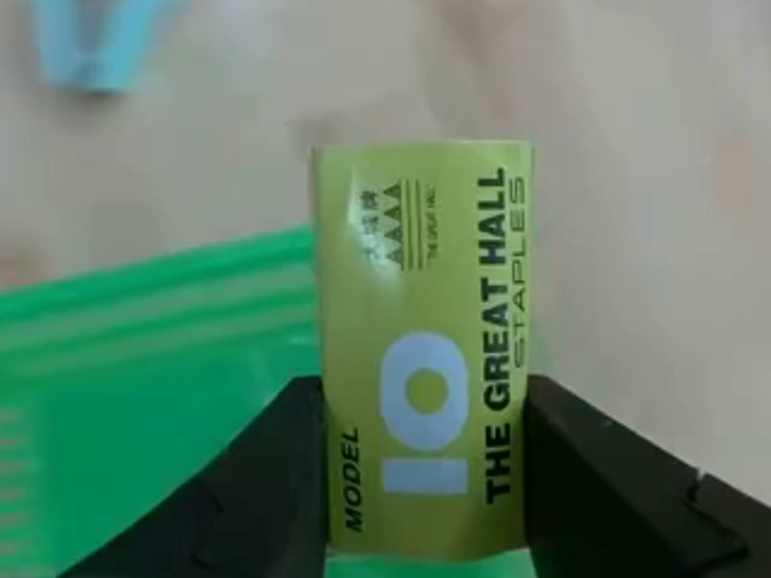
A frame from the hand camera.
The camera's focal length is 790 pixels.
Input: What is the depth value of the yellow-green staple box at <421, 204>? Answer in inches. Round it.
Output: The depth is 4 in.
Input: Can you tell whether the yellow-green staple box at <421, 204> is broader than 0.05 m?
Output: no
